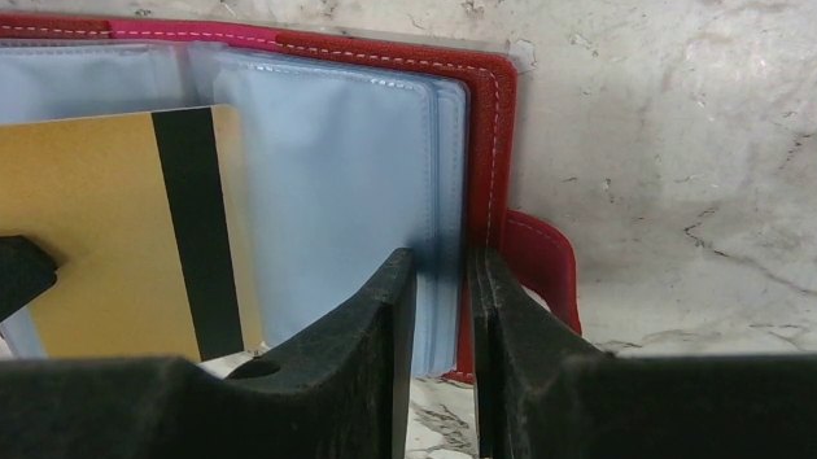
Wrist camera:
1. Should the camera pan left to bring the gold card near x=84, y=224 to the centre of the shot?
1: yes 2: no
1: yes
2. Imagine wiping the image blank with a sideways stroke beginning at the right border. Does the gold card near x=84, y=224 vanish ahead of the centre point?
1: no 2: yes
1: no
